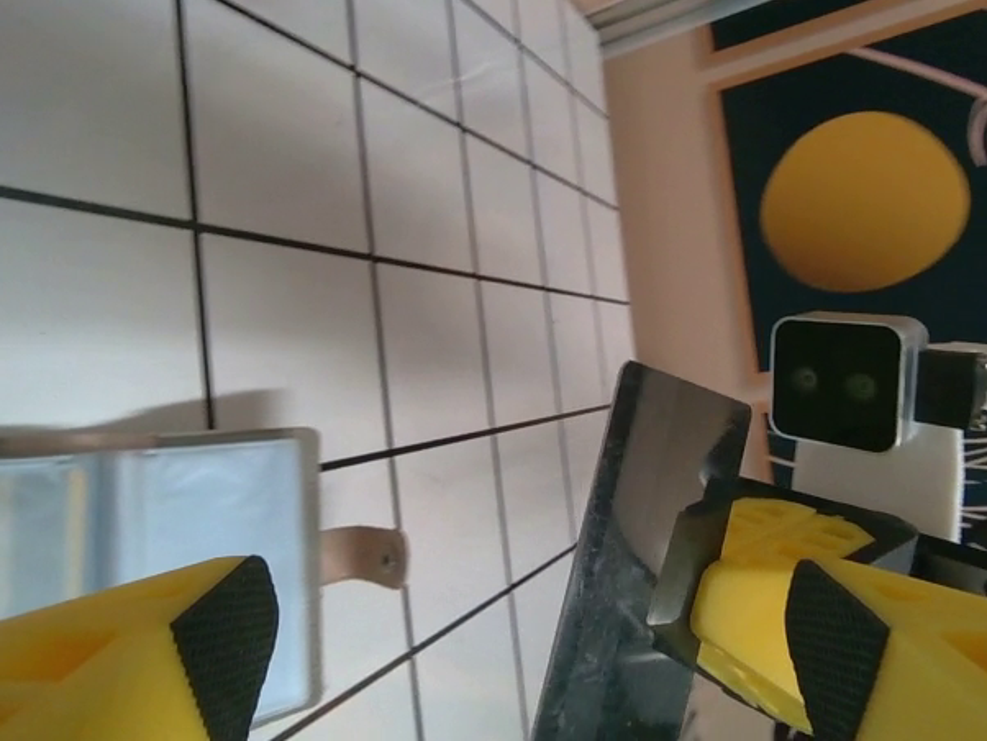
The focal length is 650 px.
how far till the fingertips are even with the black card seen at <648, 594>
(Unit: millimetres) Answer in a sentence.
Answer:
Along the tool axis, the black card seen at <648, 594> sits beyond the tool tip by 34 millimetres.
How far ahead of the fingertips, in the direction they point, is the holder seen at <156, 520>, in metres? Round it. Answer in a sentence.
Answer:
For the fingertips to be even with the holder seen at <156, 520>, the arm must advance 0.09 metres.
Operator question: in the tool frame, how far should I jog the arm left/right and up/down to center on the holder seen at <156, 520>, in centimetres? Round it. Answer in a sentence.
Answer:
In the gripper's frame, pointing the fingers straight at the holder seen at <156, 520> calls for a shift of 12 centimetres left and 7 centimetres down.
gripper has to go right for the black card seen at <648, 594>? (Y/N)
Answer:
Y
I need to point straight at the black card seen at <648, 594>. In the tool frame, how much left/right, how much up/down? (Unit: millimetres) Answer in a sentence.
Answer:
The in-plane displacement from the gripper axis to the black card seen at <648, 594> amounts to 26 millimetres right and 38 millimetres down.
